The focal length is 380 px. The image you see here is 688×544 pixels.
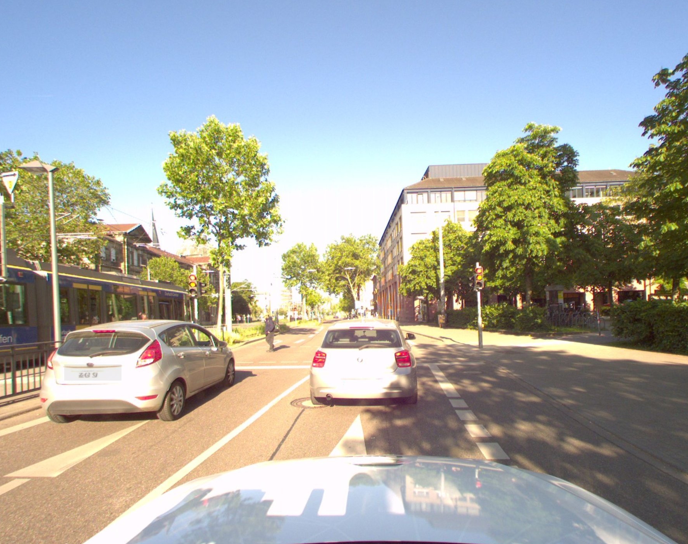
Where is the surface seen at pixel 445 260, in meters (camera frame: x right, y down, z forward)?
(11.21, -1.17, 40.66)

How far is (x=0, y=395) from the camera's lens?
7154 mm

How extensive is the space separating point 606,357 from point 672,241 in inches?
189

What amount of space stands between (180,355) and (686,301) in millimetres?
12955

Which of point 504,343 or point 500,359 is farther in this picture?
point 504,343

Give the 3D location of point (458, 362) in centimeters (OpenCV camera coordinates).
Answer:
(340, 266, 1071)

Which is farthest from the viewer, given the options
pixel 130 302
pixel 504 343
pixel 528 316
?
pixel 528 316

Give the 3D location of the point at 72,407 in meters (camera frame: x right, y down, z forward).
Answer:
(-3.54, 1.77, 4.99)

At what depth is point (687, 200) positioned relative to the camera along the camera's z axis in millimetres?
9583

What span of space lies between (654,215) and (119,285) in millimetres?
19911

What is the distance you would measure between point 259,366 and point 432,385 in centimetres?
555

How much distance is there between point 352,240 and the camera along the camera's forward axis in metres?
80.3

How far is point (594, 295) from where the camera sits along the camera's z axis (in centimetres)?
5571

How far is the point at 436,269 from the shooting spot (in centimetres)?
3934

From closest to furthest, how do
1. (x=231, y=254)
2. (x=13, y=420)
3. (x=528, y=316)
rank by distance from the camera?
(x=13, y=420), (x=528, y=316), (x=231, y=254)

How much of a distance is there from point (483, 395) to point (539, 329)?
48.5 ft

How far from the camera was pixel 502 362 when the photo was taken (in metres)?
10.4

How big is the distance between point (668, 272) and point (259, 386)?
26.5 metres

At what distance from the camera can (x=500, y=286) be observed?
46.2 metres

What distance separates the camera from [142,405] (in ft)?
16.3

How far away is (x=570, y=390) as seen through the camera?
6365mm

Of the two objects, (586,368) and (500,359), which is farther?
(500,359)

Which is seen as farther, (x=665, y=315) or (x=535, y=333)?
(x=535, y=333)
